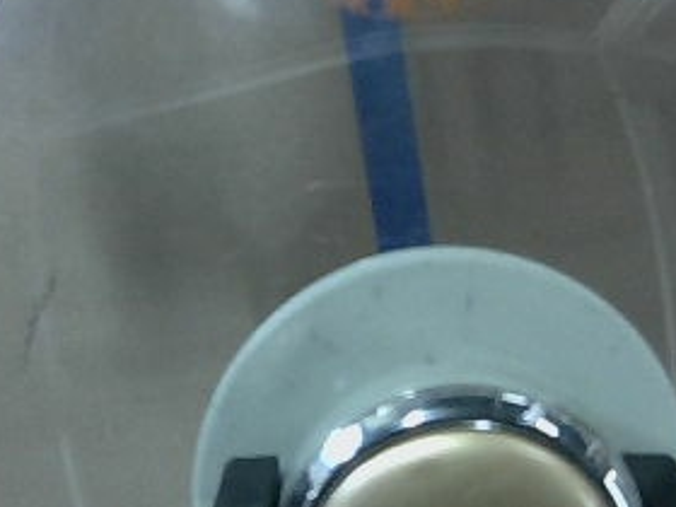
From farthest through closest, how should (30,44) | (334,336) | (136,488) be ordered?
(136,488) > (30,44) > (334,336)

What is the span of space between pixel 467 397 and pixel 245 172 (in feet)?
0.266

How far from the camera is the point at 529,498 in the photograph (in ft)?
0.405

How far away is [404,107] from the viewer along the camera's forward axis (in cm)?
19.6

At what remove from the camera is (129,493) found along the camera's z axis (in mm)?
211

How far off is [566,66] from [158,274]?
80mm

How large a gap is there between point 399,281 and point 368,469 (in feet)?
0.095

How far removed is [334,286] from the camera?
14.4 cm

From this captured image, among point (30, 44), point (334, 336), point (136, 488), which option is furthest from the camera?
point (136, 488)

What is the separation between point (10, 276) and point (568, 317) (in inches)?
3.94

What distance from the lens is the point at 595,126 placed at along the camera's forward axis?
19.8 cm

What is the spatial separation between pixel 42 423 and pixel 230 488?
0.076 metres

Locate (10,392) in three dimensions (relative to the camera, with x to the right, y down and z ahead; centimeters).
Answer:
(-5.9, 2.5, 20.6)

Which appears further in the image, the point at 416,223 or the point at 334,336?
the point at 416,223

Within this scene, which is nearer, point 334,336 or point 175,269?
point 334,336

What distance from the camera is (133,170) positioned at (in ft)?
0.634

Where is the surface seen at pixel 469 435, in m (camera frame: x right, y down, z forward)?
(0.014, 0.020, 0.123)

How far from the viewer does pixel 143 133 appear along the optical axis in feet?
0.630

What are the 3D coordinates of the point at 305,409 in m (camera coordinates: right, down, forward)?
(-0.004, 0.020, 0.142)

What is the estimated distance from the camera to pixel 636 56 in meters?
0.194

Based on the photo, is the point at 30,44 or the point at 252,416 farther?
the point at 30,44

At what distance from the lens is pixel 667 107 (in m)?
0.196
